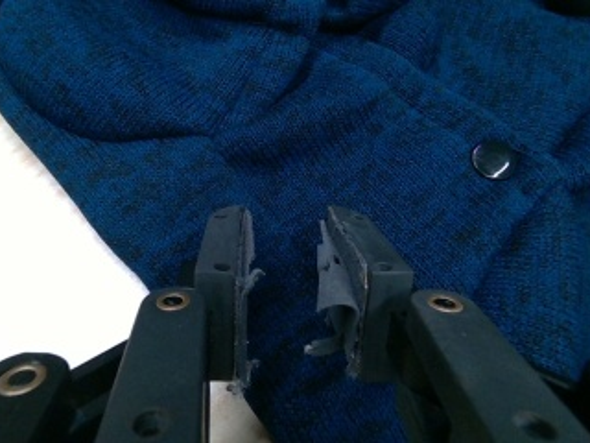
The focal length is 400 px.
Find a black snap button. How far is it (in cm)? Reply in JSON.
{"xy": [493, 159], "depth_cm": 12.3}
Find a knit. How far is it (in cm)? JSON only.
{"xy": [323, 111], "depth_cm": 12.2}
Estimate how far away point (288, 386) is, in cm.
9.0
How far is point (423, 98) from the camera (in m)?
0.135
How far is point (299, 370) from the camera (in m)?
0.091
